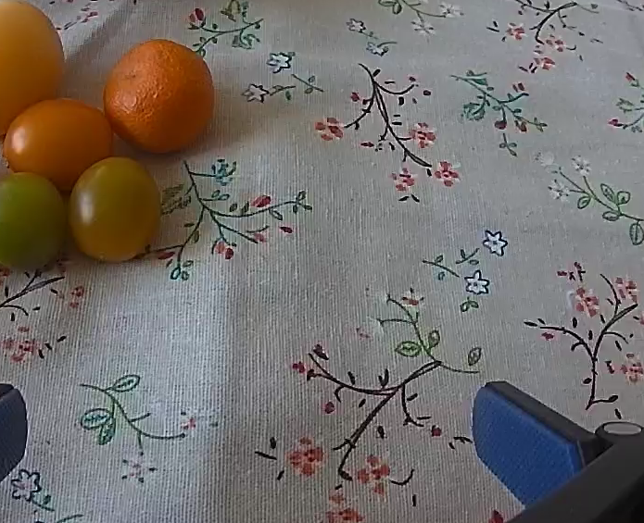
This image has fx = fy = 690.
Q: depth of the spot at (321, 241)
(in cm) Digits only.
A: 21.7
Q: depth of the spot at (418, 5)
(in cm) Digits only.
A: 29.1
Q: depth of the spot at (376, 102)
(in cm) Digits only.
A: 25.1
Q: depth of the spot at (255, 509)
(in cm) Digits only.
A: 17.2
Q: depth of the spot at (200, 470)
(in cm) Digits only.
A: 17.5
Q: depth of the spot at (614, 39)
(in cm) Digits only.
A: 30.8
